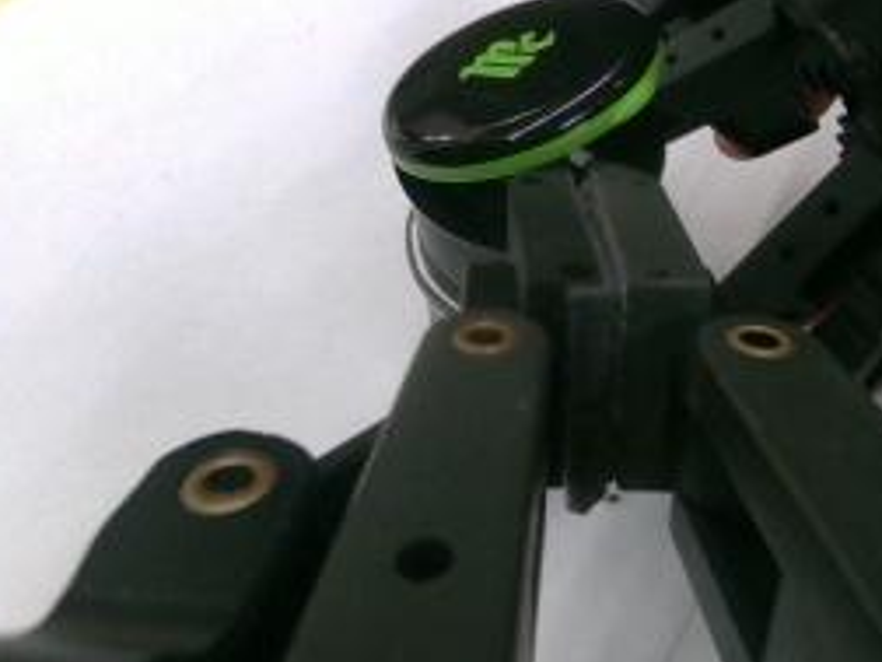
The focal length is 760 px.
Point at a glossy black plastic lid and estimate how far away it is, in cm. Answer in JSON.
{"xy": [540, 78], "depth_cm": 12.3}
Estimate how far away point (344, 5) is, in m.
0.275
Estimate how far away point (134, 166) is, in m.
0.237
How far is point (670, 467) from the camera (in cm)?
8.9
